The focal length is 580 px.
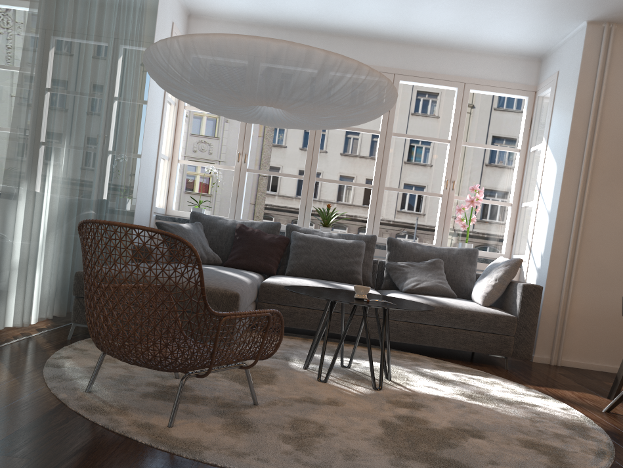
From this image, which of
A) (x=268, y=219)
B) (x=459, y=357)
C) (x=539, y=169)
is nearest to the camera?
(x=459, y=357)

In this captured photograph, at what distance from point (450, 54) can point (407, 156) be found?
178ft

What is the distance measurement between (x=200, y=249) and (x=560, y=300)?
300cm

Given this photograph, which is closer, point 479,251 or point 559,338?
point 559,338

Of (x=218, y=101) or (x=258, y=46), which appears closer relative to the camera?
(x=258, y=46)

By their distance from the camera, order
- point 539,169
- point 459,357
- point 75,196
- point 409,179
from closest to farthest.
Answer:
point 75,196
point 459,357
point 539,169
point 409,179

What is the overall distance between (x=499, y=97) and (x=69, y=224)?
55.3m

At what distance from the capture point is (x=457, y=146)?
5.79 meters

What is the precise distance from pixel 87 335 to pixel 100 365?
4.10 feet

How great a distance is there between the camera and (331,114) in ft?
10.8

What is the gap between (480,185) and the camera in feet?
178

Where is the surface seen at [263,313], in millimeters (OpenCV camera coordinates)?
(-188, 313, 2258)

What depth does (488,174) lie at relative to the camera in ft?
177

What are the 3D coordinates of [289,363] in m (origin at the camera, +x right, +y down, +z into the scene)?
(-0.13, 0.77, 3.41)

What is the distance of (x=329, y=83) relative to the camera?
2.93m

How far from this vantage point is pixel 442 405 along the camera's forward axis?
287 centimetres

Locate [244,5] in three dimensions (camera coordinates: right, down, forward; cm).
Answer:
(-61, -206, 544)

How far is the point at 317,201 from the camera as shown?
61.4 meters

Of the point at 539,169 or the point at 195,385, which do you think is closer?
the point at 195,385

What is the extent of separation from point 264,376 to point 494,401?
4.14 feet

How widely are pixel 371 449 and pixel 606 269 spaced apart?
3536 mm

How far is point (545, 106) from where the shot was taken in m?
27.5

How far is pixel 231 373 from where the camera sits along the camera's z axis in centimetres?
296
